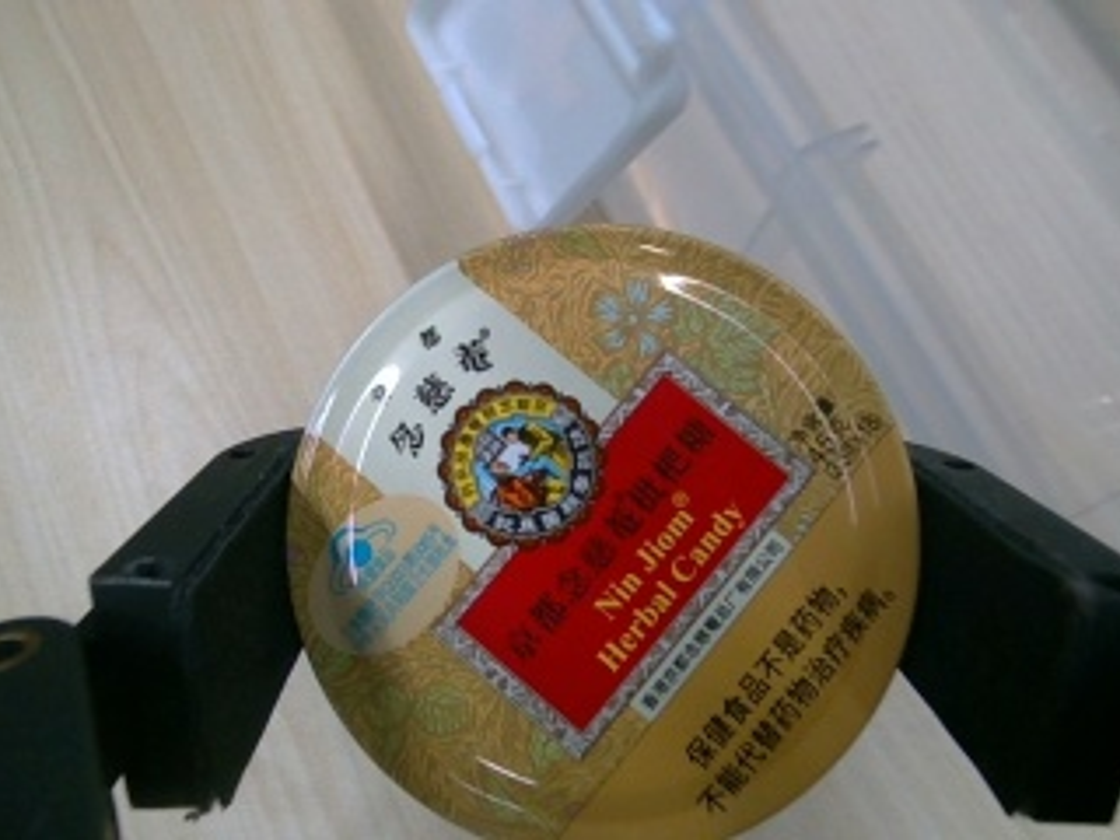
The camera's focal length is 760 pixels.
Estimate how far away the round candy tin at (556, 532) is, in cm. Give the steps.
Real span ≈ 6.0 cm
Opposite edges: (292, 532), (915, 532)
Apparent span = 915 - 292 = 623 px
Distance = focal length × real span / apparent span = 760 × 6.0 / 623 = 7.3 cm
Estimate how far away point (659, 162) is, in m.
0.237
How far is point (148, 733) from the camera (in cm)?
6.4
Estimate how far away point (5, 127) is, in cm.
23.5
